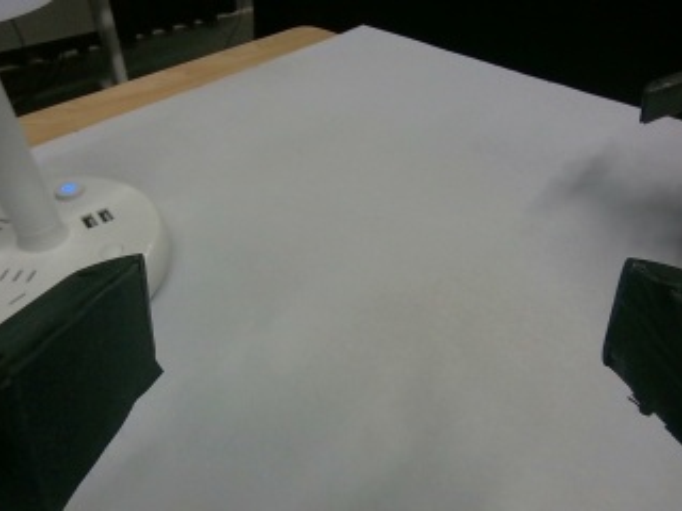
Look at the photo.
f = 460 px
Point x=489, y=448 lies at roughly 0.203 m from the camera.
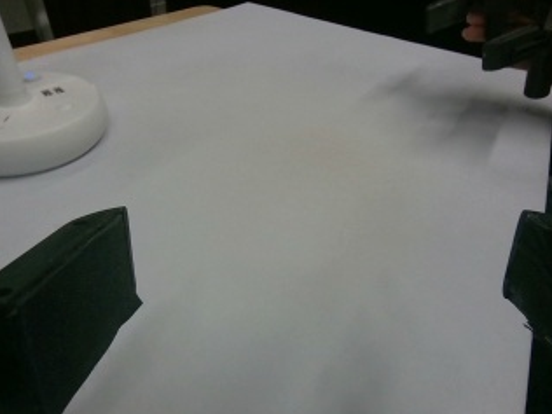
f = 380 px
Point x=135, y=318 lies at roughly 0.184 m from the camera.
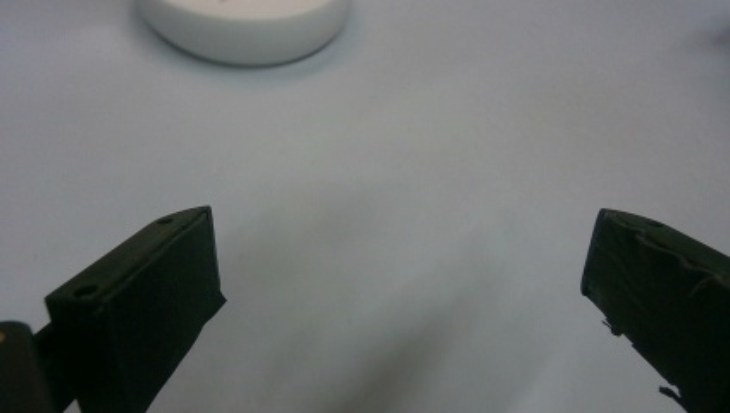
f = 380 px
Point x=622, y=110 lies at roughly 0.226 m from the camera.
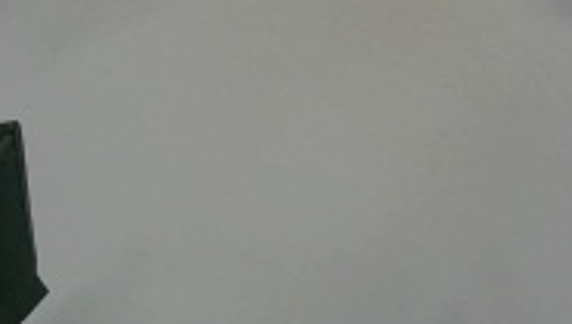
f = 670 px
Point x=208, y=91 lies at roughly 0.251 m from the camera.
